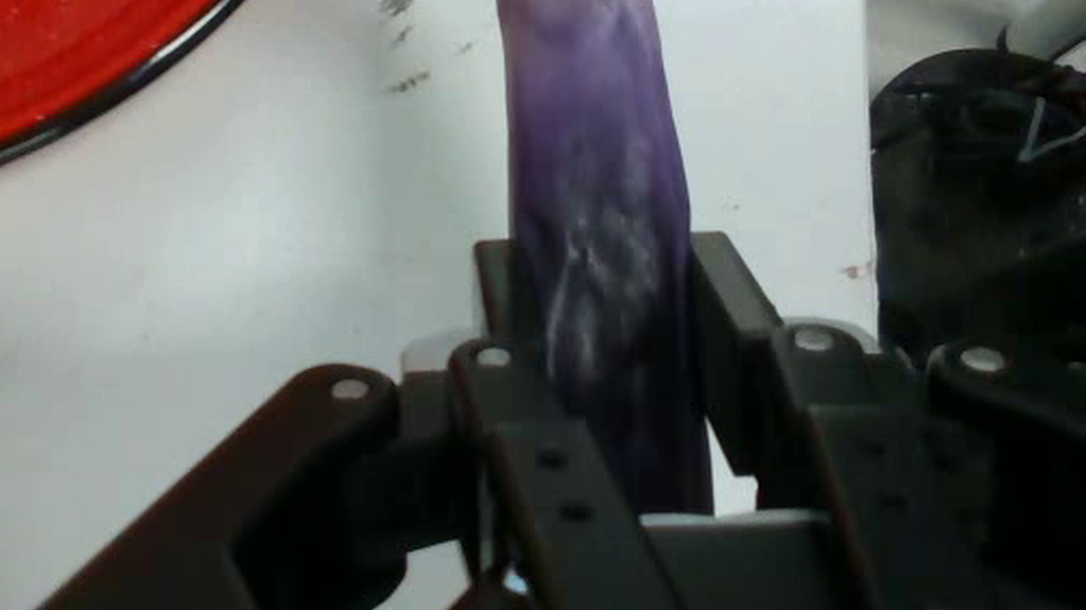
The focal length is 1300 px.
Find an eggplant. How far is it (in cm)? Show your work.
Location: (589, 184)
Edges: (508, 168), (680, 154)
Apparent size = √((680 − 508)² + (168 − 154)²) = 173 px
Real size ≈ 2.5 cm
Distance from the camera = focal length × real size ÷ apparent size = 1300 × 2.5 ÷ 173 = 18.8 cm
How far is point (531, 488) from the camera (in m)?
0.115
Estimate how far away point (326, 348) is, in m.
0.276
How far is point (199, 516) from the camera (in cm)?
12.1
